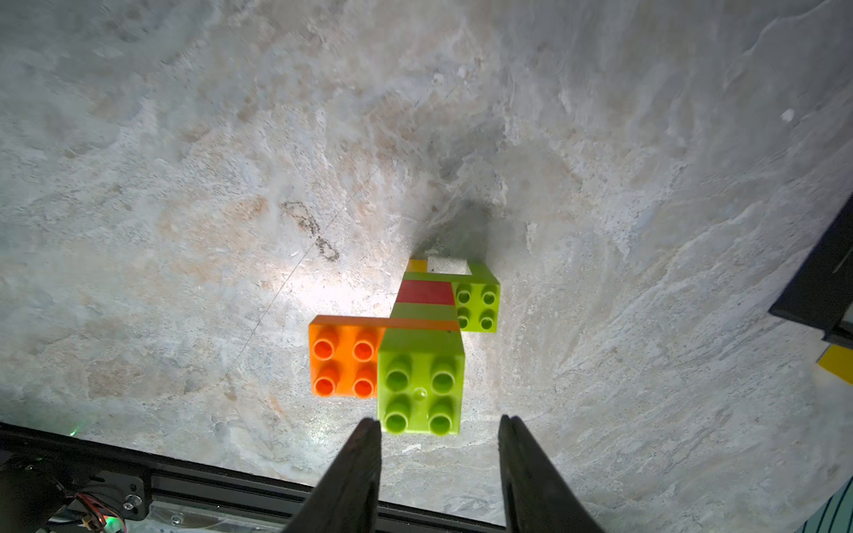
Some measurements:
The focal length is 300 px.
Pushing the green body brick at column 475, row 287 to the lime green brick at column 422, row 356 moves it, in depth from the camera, closer
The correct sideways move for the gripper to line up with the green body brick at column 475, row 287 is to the right.
